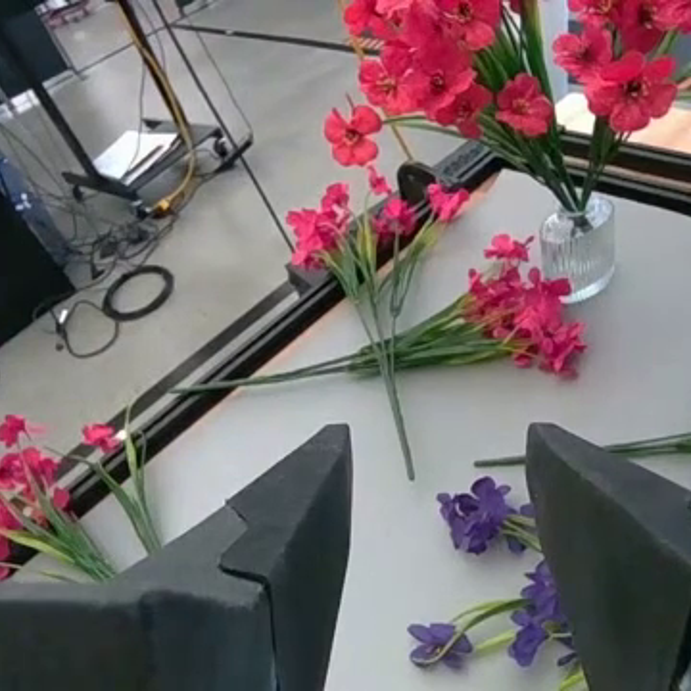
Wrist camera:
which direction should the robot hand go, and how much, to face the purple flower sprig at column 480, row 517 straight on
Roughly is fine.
Right by 5 cm, down by 17 cm.

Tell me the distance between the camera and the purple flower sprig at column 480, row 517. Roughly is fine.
39 cm.

